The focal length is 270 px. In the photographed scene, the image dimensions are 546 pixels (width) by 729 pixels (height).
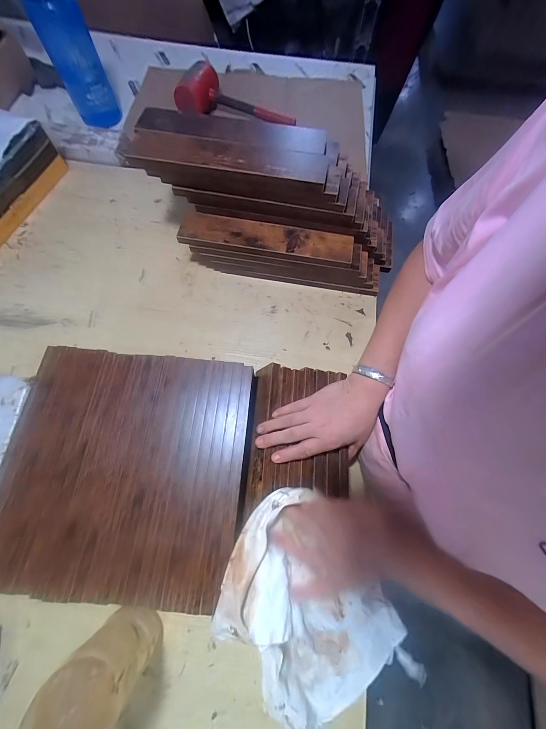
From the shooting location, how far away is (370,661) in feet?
1.069

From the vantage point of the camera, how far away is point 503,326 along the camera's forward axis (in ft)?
0.628

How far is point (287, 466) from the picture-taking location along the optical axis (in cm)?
37.8

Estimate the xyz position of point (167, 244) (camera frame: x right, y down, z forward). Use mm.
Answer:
(-227, -257, 587)

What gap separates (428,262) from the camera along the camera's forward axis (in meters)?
0.345

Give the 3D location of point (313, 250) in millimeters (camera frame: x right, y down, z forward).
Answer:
(71, -200, 480)

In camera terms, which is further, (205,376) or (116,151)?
(116,151)

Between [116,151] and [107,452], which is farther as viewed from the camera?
[116,151]

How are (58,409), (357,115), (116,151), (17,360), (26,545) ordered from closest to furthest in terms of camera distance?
(26,545), (58,409), (17,360), (116,151), (357,115)

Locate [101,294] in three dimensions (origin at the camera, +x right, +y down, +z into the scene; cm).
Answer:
(-33.5, -13.7, 53.5)

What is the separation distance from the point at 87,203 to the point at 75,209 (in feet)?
0.106

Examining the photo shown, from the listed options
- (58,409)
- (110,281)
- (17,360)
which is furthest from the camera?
(110,281)

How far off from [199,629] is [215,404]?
293mm

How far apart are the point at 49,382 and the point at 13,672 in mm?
368

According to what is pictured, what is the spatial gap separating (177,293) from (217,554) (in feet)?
1.431

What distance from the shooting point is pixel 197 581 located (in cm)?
32.4

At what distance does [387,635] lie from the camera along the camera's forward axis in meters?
0.342

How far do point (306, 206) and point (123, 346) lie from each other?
0.396 metres

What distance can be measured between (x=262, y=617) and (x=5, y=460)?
38.4cm

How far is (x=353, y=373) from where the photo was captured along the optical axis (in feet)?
1.279

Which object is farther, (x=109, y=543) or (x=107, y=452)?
(x=107, y=452)

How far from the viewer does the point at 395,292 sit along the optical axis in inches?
15.20

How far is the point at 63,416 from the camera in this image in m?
0.393
